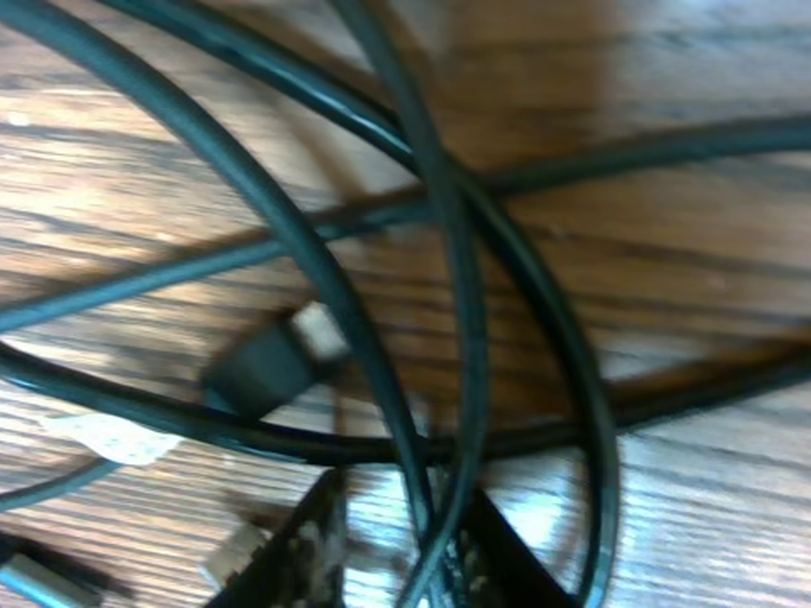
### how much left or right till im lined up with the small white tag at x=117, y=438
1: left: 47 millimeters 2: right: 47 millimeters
1

